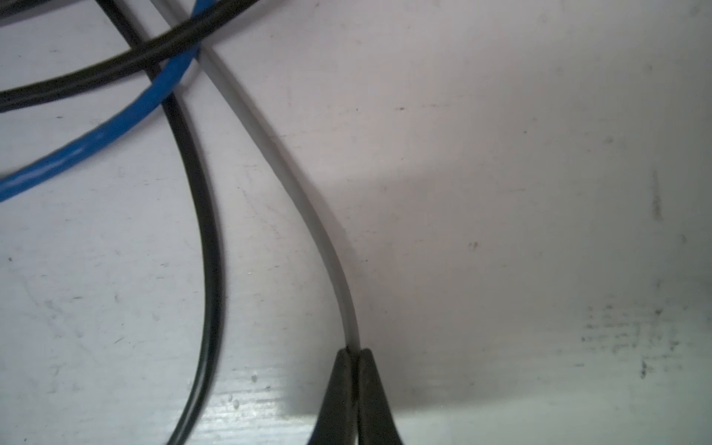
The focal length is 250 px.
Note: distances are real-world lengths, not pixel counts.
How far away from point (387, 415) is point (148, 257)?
0.108 metres

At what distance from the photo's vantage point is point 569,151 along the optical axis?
11.0cm

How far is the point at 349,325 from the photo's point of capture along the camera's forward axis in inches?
4.14

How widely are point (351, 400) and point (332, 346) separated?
0.111ft

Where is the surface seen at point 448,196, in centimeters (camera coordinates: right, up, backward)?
(4.1, 0.9, -10.9)

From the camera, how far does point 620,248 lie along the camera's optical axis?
0.109 metres

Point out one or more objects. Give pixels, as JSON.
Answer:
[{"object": "blue cable", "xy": [96, 134]}, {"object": "black cable", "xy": [208, 231]}]

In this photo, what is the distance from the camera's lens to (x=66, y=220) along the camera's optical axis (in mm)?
105

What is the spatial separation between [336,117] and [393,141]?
27mm

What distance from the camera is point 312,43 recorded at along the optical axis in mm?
110

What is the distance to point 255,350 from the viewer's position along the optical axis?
105 millimetres

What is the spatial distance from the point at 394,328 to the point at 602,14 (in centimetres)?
16.2

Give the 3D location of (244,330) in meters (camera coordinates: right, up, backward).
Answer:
(-0.046, -0.044, -0.105)

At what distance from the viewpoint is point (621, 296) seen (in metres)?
0.108

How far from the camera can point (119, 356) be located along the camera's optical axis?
0.103 metres
